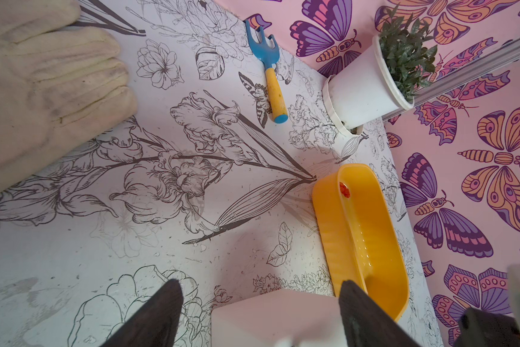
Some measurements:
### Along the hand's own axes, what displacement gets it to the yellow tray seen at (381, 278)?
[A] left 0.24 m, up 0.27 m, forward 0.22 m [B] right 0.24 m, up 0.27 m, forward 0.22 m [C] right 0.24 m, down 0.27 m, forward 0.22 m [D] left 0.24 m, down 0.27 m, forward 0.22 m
[C] right 0.24 m, down 0.27 m, forward 0.22 m

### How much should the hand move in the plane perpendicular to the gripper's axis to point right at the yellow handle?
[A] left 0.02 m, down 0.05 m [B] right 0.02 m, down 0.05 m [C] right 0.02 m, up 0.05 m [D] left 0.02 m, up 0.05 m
[C] right 0.02 m, up 0.05 m

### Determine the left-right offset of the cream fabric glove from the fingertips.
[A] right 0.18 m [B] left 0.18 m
[B] left 0.18 m

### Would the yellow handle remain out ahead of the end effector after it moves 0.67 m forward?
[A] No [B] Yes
[A] No

